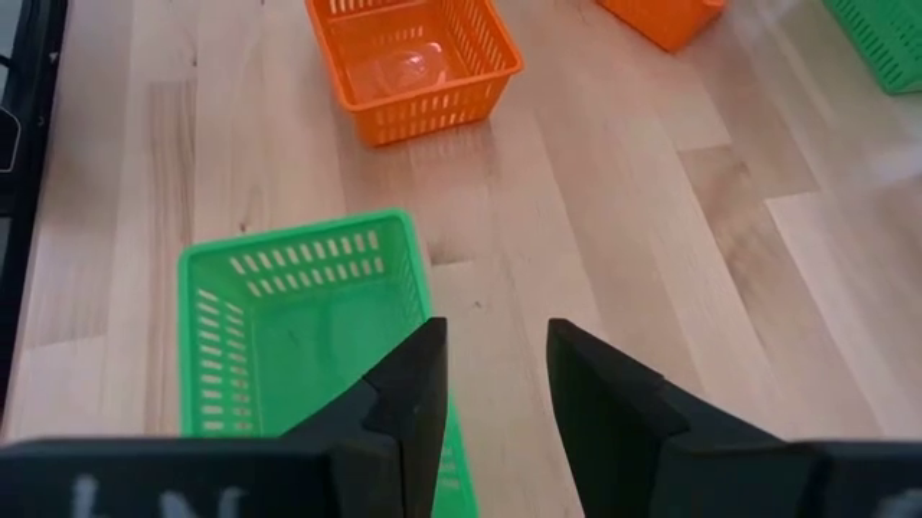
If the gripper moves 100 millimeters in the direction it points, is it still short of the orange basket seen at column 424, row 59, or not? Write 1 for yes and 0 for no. 1
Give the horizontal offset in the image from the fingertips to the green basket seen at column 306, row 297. 102 millimeters left
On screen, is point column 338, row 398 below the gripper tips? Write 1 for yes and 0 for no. 1
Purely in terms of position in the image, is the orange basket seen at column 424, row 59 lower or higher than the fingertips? higher
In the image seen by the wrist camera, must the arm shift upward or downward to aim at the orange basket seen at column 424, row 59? up
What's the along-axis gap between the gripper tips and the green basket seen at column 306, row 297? 155 millimeters
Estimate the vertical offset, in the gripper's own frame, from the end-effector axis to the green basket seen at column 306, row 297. 62 millimeters down
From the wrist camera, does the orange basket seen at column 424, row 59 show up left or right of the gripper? left
